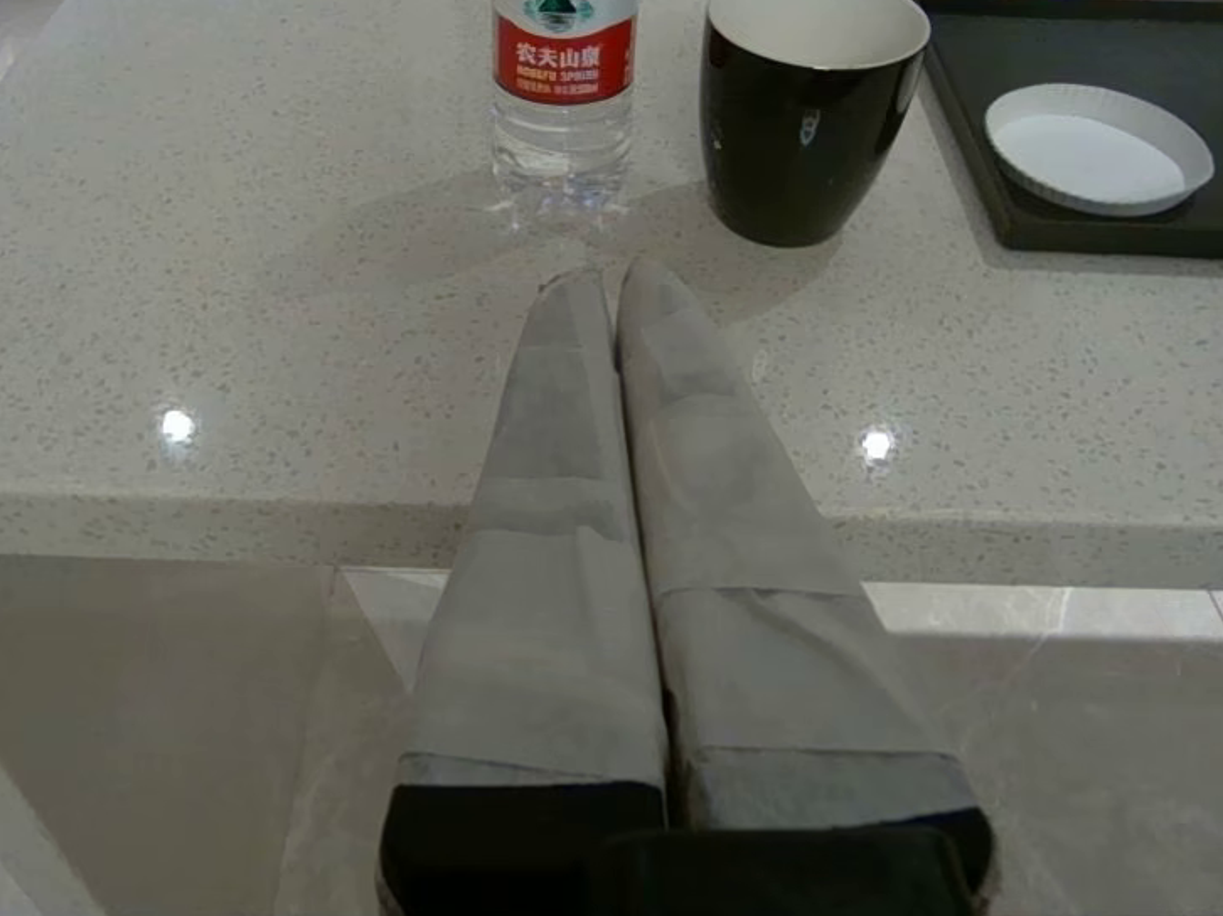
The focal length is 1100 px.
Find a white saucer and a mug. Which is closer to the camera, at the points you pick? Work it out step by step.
White saucer: pixel (1095, 147), depth ≈ 53.7 cm
Mug: pixel (812, 34), depth ≈ 48.4 cm
Depths: 48.4 < 53.7
Closer to the camera: mug
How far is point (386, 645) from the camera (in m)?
1.287
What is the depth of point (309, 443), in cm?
39.4
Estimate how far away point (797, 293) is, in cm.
46.8
